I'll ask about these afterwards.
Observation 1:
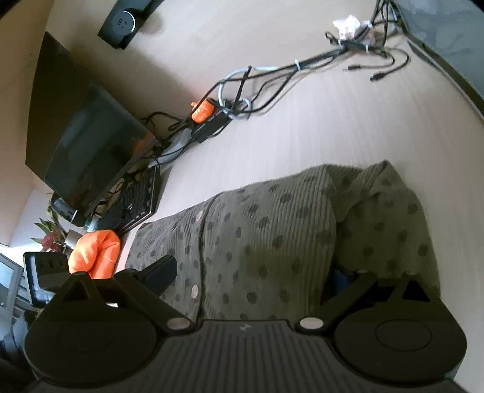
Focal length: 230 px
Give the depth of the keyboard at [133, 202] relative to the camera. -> The keyboard at [133, 202] lies at roughly 53.7 cm from the camera.
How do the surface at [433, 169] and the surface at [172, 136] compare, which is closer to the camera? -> Comparing how far the surface at [433, 169] and the surface at [172, 136] are from the camera, the nearer is the surface at [433, 169].
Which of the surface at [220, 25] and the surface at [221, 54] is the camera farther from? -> Of the surface at [220, 25] and the surface at [221, 54], the one with the larger depth is the surface at [221, 54].
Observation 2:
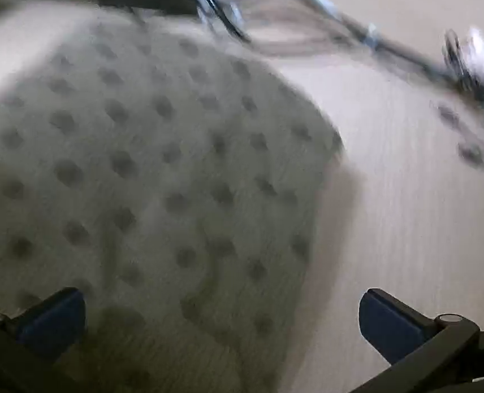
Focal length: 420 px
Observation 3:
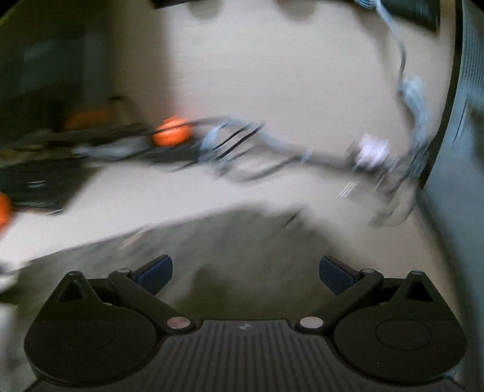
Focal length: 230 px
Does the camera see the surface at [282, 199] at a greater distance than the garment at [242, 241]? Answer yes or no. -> Yes.
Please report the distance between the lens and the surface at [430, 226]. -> Looking through the camera, the surface at [430, 226] is about 25.4 cm away.
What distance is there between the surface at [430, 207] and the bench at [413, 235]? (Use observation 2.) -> In the real scene, the surface at [430, 207] and the bench at [413, 235] are separated by 3.3 cm, point to point.
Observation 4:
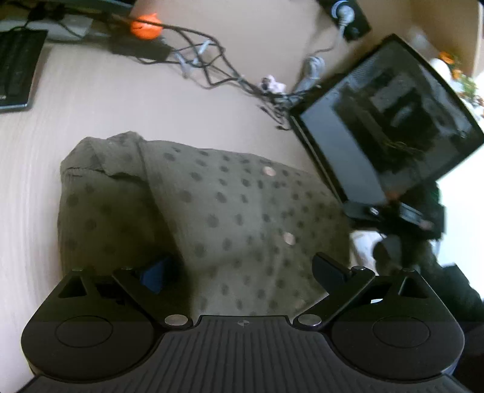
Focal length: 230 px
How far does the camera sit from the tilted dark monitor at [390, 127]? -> From the lens, the tilted dark monitor at [390, 127] is about 42.4 cm away.
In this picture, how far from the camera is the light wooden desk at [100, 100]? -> The estimated depth of the light wooden desk at [100, 100] from the camera is 21.1 cm.
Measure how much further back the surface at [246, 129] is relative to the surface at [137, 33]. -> Relative to the camera, the surface at [246, 129] is deeper than the surface at [137, 33] by 14.1 cm.
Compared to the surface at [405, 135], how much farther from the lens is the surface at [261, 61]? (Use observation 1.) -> The depth gap between the surface at [405, 135] and the farther surface at [261, 61] is 19.4 cm.
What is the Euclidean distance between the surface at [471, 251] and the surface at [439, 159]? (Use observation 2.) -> The actual distance between the surface at [471, 251] and the surface at [439, 159] is close to 8.8 cm.
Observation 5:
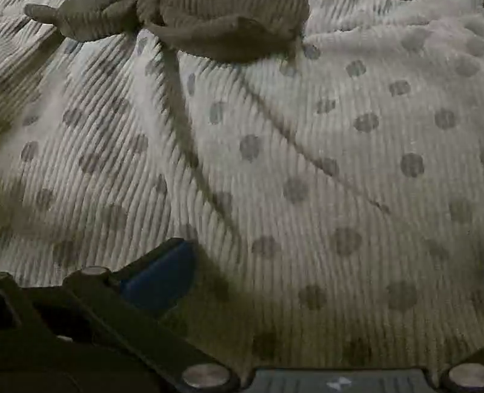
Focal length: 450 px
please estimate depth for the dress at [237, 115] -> In this image, the depth of the dress at [237, 115] is roughly 17.7 cm.
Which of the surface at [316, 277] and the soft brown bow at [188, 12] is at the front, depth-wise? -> Of the soft brown bow at [188, 12] and the surface at [316, 277], the one nearer the lens is the surface at [316, 277].
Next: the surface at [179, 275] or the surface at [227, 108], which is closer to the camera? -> In the depth comparison of the surface at [179, 275] and the surface at [227, 108], the closer one is the surface at [179, 275].
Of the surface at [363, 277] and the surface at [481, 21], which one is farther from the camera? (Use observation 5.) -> Given the surface at [481, 21] and the surface at [363, 277], the farther one from the lens is the surface at [481, 21].
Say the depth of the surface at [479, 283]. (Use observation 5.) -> The z-distance from the camera to the surface at [479, 283] is 12.8 cm.
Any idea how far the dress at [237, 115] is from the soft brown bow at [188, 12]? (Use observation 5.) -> From the dress at [237, 115] to the soft brown bow at [188, 12] it is 6.4 cm.
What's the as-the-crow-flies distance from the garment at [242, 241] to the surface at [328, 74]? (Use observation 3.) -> The estimated distance from the surface at [328, 74] to the garment at [242, 241] is 28.9 cm.
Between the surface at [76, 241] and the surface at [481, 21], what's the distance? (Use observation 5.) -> From the surface at [76, 241] to the surface at [481, 21] it is 19.3 cm.
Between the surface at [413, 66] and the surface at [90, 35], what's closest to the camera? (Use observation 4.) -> Between the surface at [413, 66] and the surface at [90, 35], the one that comes first in depth is the surface at [90, 35].
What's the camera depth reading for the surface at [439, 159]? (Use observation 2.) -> The z-distance from the camera to the surface at [439, 159] is 31.0 cm.
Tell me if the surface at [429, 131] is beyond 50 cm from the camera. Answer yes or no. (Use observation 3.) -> No.
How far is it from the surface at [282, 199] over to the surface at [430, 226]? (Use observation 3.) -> The actual distance between the surface at [282, 199] and the surface at [430, 226] is close to 23.4 cm.
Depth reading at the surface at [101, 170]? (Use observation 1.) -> The surface at [101, 170] sits 55.4 cm from the camera.
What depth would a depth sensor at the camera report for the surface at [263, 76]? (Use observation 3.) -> The distance between the lens and the surface at [263, 76] is 32.5 cm.
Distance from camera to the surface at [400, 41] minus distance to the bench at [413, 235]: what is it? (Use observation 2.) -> Along the depth axis, the surface at [400, 41] lies beyond the bench at [413, 235] by 14.5 cm.
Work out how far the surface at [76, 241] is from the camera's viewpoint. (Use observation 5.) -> From the lens, the surface at [76, 241] is about 15.4 cm away.
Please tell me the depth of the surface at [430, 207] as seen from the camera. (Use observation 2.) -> In camera coordinates, the surface at [430, 207] has a depth of 27.2 cm.
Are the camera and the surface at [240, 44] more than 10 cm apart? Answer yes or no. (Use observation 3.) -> Yes.
